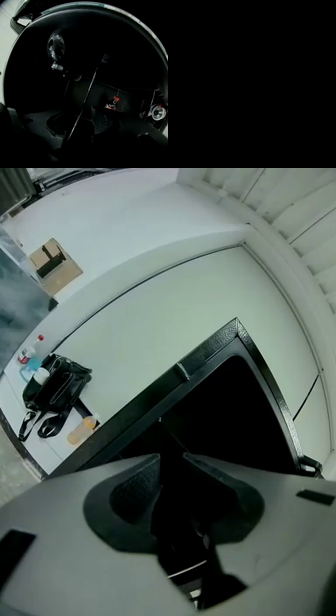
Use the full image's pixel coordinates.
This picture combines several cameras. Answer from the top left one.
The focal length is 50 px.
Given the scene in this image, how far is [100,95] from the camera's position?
0.929ft

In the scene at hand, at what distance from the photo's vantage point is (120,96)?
256 mm

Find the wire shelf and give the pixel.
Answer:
[88, 90]

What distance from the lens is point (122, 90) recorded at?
0.256m

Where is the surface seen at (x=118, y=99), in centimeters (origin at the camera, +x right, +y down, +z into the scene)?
(18.0, 8.2, 22.2)

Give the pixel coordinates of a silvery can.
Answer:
[157,112]

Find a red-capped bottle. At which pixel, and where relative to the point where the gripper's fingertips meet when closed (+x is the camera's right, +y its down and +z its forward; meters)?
(113, 102), offset (0.168, 0.049, 0.129)

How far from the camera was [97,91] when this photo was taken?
11.27 inches

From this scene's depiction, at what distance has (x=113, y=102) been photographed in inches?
9.26

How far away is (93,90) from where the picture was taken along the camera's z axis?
0.947ft

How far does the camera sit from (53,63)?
0.269ft

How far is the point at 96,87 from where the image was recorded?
286 millimetres

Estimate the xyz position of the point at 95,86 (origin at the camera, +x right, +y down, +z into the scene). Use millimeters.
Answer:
(68, 13, 286)
